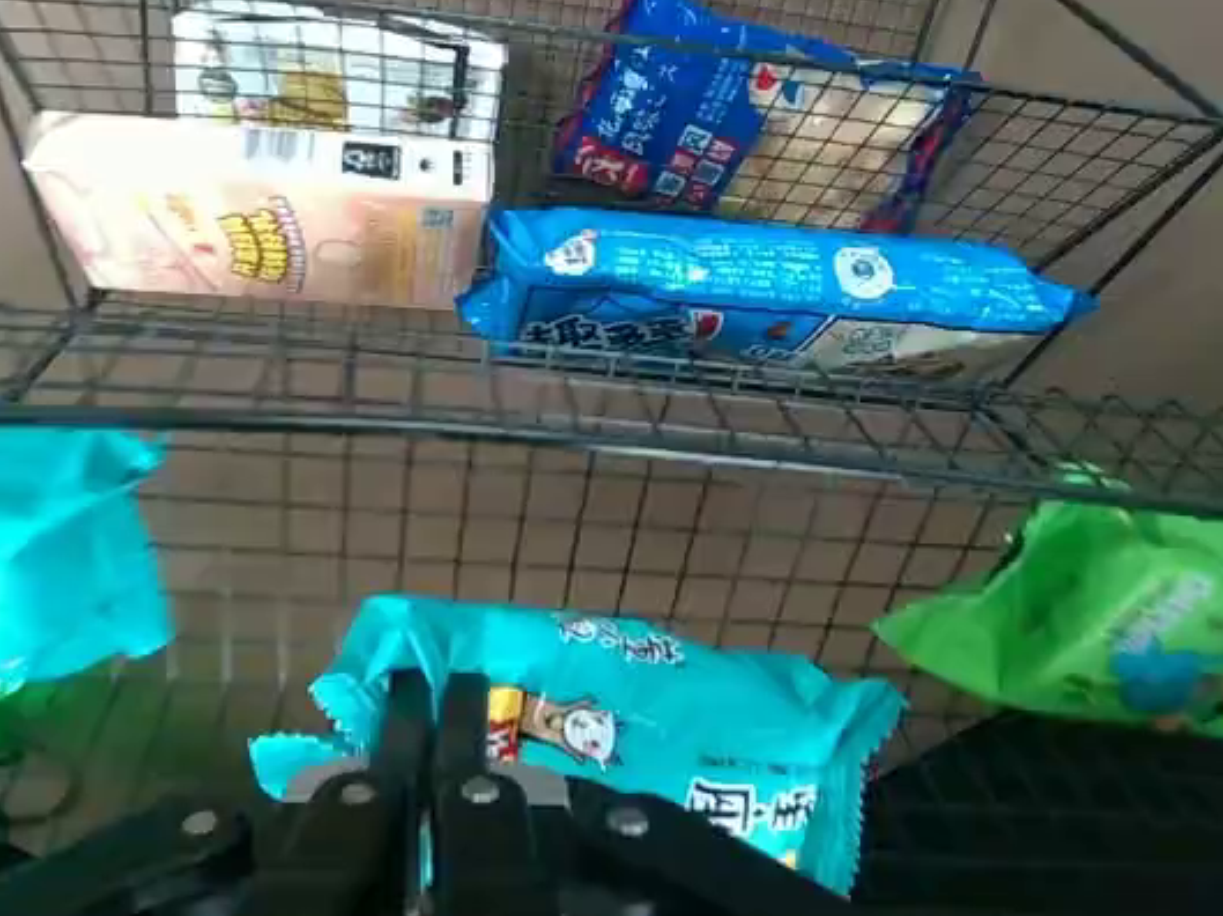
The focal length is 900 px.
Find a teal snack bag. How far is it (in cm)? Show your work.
Location: (745, 736)
Endpoints: (344, 636), (861, 787)
Size in pixels = sqrt((861 - 344)**2 + (787 - 636)**2) = 539 px
True size ~ 9.1 cm
Depth = focal length * true size / size in pixels = 900 * 9.1 / 539 = 15.2 cm
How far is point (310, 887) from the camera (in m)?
0.084
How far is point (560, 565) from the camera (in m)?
0.617
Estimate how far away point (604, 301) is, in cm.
32.4
